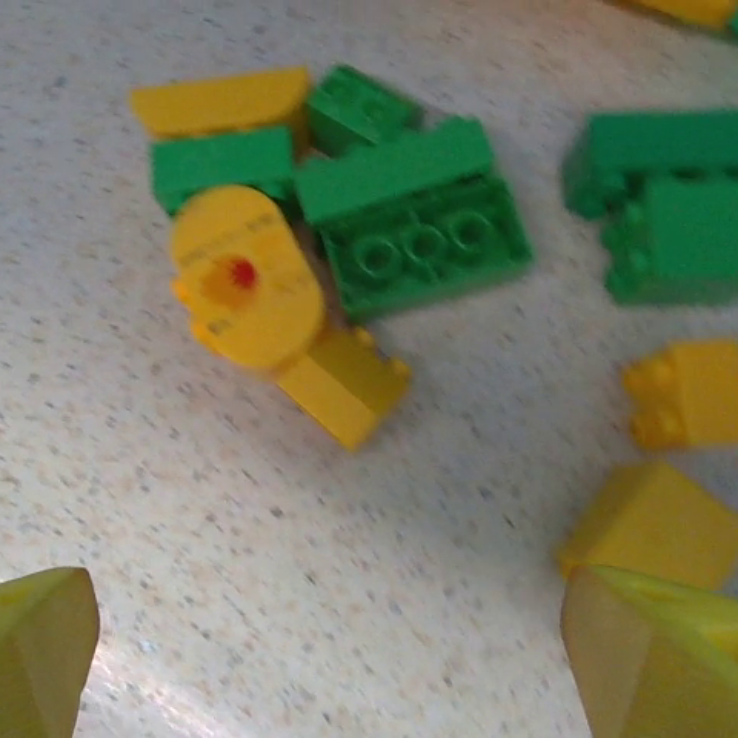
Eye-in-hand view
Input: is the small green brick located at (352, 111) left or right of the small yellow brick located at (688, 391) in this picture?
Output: Left.
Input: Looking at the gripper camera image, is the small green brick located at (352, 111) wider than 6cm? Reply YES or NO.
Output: NO.
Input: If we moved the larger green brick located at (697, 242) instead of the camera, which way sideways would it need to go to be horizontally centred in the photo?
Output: Left.
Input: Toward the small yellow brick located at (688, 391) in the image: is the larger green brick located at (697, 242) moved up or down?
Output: Down.
